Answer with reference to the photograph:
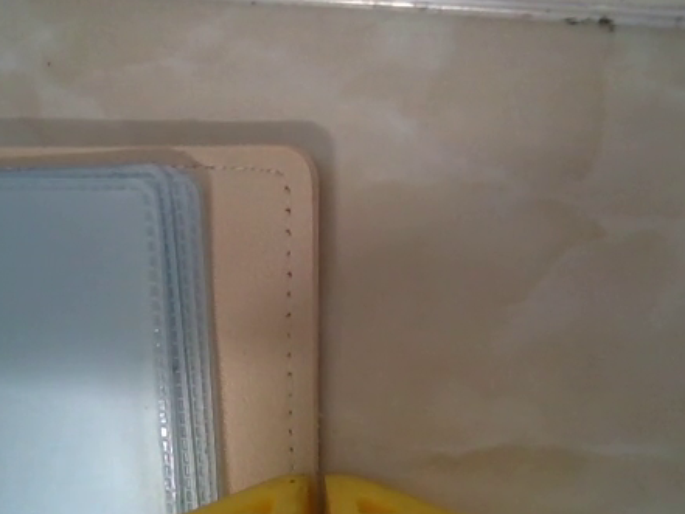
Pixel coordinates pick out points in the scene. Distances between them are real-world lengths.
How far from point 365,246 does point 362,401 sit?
2.3 cm

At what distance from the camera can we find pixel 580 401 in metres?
0.080

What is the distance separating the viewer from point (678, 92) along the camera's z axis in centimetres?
7.3

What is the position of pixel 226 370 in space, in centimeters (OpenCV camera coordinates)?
(-1.7, 1.6, 8.8)

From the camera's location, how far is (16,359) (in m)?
0.093

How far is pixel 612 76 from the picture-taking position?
7.4 cm

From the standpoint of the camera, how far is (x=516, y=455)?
84 millimetres

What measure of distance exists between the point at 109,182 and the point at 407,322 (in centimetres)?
4.6

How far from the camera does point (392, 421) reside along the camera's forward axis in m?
0.088

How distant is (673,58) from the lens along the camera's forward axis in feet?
0.237

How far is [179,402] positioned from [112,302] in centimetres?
1.8

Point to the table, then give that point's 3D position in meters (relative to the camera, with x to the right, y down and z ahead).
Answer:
[564, 283], at (0.028, 0.003, 0.079)

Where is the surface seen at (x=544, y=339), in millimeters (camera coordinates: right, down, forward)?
(26, 11, 81)

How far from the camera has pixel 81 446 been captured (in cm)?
9.2
